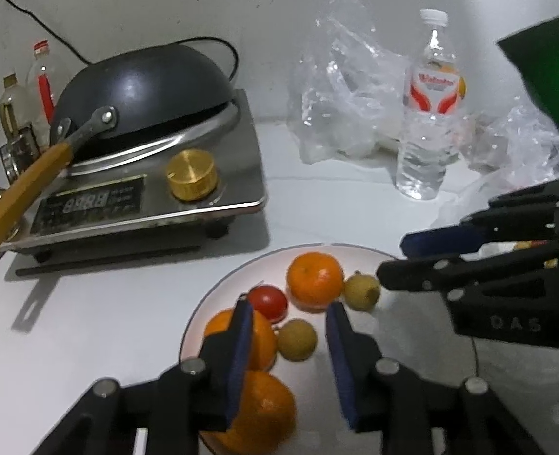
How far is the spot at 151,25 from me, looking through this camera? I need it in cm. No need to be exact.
46 centimeters
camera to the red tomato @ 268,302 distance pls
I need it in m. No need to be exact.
0.19 meters
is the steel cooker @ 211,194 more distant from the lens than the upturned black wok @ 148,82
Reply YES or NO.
NO
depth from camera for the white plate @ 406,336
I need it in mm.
180 millimeters
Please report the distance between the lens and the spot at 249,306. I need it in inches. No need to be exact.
5 inches
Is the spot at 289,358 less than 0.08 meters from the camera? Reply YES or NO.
NO
